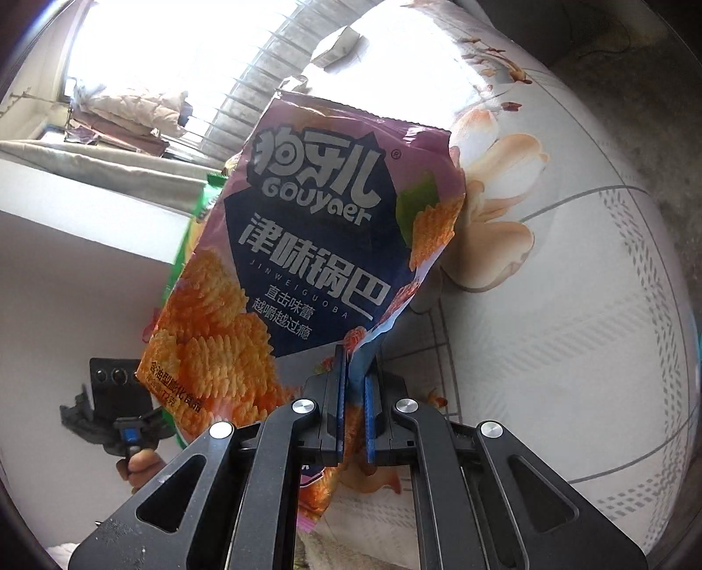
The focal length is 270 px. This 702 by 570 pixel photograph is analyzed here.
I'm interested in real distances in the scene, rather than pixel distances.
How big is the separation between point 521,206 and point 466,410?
0.393 feet

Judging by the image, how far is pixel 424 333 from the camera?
16.4 cm

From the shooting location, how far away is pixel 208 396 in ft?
0.395

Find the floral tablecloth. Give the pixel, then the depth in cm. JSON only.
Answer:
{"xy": [571, 307], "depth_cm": 10.3}

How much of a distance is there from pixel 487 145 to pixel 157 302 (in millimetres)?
1480

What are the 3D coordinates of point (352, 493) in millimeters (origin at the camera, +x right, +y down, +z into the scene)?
(-3, 160, 172)

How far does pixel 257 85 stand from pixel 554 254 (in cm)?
221.7

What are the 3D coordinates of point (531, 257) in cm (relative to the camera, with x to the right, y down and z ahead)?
(9.3, -1.8, 12.3)

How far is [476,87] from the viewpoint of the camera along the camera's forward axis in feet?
0.530

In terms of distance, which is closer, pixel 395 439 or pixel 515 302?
pixel 395 439

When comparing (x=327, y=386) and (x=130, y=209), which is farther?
(x=130, y=209)

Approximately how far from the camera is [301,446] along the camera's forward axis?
0.223 feet

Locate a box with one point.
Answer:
(338, 44)

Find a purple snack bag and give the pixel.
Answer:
[307, 246]

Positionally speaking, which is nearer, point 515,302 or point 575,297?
point 575,297

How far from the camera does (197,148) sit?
1766mm

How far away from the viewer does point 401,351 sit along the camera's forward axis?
17.3cm

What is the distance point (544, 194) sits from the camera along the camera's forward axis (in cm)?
12.0

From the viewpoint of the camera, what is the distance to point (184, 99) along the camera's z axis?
3.642 ft

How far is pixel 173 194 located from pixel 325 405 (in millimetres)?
1447
